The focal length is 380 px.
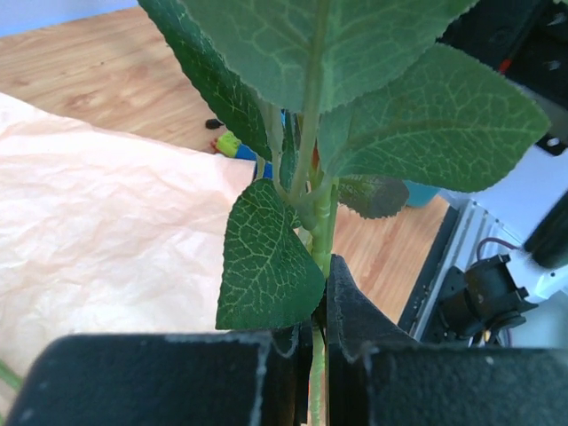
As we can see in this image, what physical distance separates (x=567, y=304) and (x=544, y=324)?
10.4 cm

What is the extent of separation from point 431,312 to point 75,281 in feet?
1.546

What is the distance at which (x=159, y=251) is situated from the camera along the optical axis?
46.6cm

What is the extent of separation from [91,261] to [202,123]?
28.6cm

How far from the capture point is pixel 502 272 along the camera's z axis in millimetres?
464

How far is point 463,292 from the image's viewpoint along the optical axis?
0.530 meters

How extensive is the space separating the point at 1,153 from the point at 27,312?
0.675 ft

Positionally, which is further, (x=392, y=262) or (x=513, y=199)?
(x=513, y=199)

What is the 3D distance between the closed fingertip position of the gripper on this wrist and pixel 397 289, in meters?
0.463

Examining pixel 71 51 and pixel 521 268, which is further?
pixel 71 51

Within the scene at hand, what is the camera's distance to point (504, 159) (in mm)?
76

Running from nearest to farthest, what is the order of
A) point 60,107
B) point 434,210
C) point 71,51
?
1. point 60,107
2. point 71,51
3. point 434,210

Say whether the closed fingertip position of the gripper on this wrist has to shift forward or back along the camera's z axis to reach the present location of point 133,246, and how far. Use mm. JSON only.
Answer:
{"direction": "forward", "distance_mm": 315}

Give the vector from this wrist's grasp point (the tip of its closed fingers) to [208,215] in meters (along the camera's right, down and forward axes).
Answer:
(-0.112, -0.016, 0.369)

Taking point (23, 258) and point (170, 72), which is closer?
point (23, 258)

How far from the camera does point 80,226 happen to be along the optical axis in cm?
46.4

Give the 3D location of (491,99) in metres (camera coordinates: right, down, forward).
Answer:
(0.041, -0.022, 0.072)

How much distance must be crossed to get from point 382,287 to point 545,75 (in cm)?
46.9

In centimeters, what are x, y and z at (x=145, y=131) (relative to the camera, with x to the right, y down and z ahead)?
(-20.0, -11.8, 58.2)

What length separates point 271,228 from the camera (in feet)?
0.315

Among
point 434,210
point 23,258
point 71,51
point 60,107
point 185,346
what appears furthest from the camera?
point 434,210

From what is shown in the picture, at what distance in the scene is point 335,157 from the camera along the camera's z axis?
0.281 feet

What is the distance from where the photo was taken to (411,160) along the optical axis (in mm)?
82

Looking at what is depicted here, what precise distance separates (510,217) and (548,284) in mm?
368

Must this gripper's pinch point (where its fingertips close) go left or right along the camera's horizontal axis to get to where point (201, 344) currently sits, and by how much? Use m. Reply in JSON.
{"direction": "left", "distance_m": 0.021}

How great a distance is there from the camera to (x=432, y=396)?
0.029m

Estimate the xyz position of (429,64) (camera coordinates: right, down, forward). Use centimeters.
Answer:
(2.8, -2.9, 7.2)
